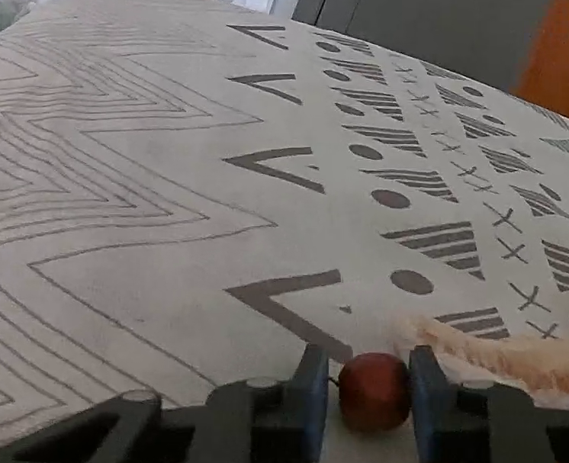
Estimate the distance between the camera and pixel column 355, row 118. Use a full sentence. By my estimate, pixel column 355, row 118 is 12.7 inches from the camera.
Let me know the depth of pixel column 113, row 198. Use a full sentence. By my estimate, pixel column 113, row 198 is 8.1 inches from the camera.
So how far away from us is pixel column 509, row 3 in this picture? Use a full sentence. From where the picture was taken, pixel column 509, row 3 is about 60.9 inches away.
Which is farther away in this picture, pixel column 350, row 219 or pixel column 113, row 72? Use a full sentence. Of pixel column 350, row 219 and pixel column 113, row 72, the more remote from the camera is pixel column 113, row 72.
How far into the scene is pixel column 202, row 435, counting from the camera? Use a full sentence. The estimated depth of pixel column 202, row 435 from the camera is 3.3 inches.
